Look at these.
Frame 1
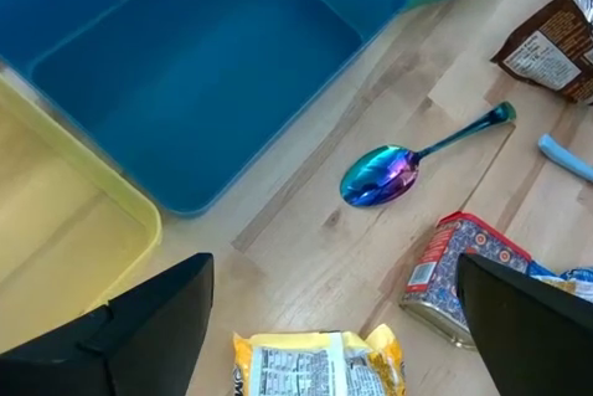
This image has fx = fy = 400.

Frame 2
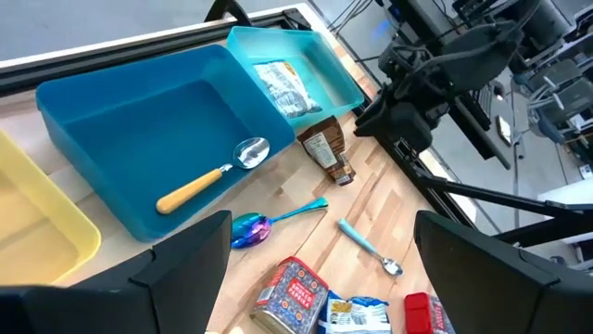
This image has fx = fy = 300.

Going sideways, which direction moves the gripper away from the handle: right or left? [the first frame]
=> left
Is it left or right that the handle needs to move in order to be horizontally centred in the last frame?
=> right
